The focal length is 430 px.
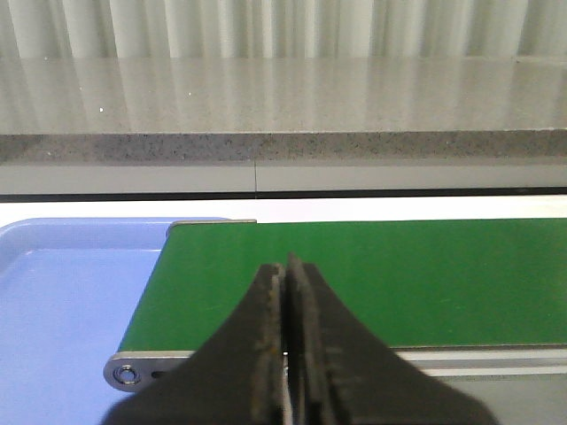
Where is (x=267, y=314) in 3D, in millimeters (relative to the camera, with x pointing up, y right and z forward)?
(-25, -4, 90)

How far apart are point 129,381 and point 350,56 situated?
0.889m

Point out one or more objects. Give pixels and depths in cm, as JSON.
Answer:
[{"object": "blue tray", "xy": [62, 292], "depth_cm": 40.9}]

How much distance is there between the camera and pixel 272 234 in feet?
1.223

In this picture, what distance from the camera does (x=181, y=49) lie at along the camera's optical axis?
1003mm

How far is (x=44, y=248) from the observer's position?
0.472m

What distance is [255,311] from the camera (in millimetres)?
92

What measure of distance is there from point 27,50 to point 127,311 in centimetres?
86.4

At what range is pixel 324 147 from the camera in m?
0.552

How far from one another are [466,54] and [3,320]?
1002 millimetres

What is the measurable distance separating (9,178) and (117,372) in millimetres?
425

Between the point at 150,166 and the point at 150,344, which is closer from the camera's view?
the point at 150,344

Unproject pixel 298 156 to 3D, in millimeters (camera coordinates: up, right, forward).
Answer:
(47, 18, 559)

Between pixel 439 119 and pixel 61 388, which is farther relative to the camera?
pixel 439 119

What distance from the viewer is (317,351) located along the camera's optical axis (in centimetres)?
7.5

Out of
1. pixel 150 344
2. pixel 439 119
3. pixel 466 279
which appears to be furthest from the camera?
pixel 439 119

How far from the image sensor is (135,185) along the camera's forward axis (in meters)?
0.585

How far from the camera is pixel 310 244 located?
0.358 metres
